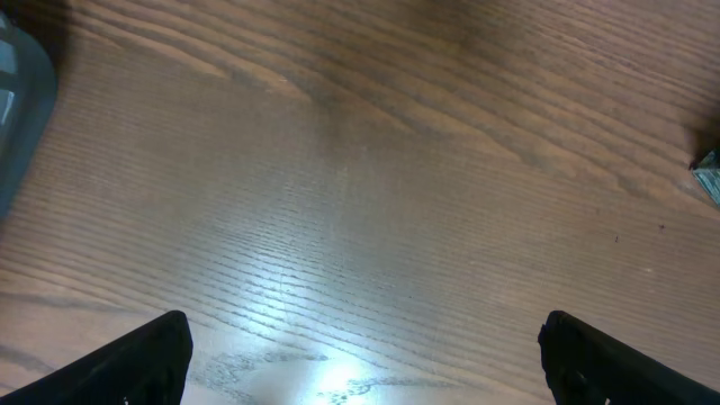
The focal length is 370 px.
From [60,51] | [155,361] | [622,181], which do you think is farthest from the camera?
[622,181]

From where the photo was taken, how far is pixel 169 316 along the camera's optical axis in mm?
91

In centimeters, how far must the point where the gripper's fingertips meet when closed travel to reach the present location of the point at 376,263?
18.0

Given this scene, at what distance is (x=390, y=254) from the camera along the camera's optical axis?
27.4 cm

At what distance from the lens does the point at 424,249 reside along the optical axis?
276 millimetres

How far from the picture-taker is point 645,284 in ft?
0.958

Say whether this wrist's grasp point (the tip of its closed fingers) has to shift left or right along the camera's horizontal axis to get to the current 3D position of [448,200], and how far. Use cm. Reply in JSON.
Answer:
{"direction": "right", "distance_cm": 6.5}

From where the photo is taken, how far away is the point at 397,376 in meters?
0.285

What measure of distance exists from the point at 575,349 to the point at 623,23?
0.294 metres

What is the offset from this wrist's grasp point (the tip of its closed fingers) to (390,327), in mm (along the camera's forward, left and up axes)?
(185, -23, -62)

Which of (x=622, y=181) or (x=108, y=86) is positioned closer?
(x=108, y=86)

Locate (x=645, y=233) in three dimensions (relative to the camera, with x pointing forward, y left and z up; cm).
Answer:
(28.8, -22.5, -2.4)

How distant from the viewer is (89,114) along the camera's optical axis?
0.249 metres

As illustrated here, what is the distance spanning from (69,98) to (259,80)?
130 mm

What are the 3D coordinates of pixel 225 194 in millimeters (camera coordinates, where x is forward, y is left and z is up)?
(261, 98, 7)

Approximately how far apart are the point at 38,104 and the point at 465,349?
0.346 m

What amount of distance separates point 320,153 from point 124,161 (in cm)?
13.7

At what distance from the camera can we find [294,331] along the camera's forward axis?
275 millimetres

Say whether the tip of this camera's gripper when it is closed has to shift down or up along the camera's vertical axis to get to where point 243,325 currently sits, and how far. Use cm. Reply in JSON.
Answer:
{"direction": "down", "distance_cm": 5.7}

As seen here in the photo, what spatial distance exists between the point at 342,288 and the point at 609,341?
0.701ft

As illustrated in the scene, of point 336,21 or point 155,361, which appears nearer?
point 155,361

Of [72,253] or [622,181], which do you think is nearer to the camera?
[72,253]

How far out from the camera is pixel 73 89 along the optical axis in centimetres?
24.7

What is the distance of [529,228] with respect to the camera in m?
0.280

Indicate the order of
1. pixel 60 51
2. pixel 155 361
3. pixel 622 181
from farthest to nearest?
pixel 622 181 > pixel 60 51 > pixel 155 361

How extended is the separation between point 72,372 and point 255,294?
0.208 m

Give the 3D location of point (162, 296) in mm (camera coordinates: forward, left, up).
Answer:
(265, 146, -68)
